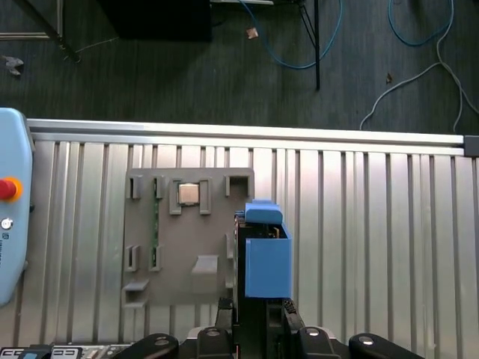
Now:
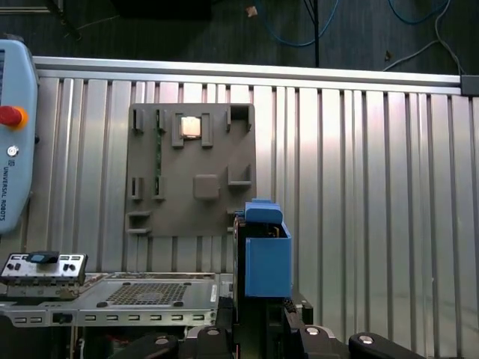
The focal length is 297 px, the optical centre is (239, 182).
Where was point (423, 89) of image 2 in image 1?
[426, 150]
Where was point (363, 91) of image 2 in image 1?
[365, 153]
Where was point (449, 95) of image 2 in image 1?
[452, 156]
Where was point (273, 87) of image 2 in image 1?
[273, 149]
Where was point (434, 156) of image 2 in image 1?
[436, 219]
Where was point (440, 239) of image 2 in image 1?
[442, 305]
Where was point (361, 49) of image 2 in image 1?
[363, 71]
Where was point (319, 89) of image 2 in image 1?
[320, 151]
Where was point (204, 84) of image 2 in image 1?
[203, 146]
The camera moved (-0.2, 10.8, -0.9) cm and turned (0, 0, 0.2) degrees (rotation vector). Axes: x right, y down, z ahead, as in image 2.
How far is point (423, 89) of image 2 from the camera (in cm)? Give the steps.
In image 1: (426, 150)
Lens distortion: small
With the camera's turn undone = (426, 150) rotated by (0, 0, -0.2) degrees = (426, 149)
Disparity in y = 149 - 89 = 60 px
Pixels from centre = 149 - 182 = -33 px
Depth = (focal length * move down - pixels from centre * move ahead) / disparity = (297 * 10.8 - (-33) * (-0.9)) / 60 = (3207.6 - 29.7) / 60 = 3177.9 / 60 = 53.0 cm
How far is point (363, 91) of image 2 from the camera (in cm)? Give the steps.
In image 1: (365, 153)
Lens distortion: small
With the camera's turn undone = (365, 153) rotated by (0, 0, -0.2) degrees = (365, 153)
Disparity in y = 153 - 91 = 62 px
Pixels from centre = 153 - 182 = -29 px
Depth = (focal length * move down - pixels from centre * move ahead) / disparity = (297 * 10.8 - (-29) * (-0.9)) / 62 = (3207.6 - 26.1) / 62 = 3181.5 / 62 = 51.3 cm
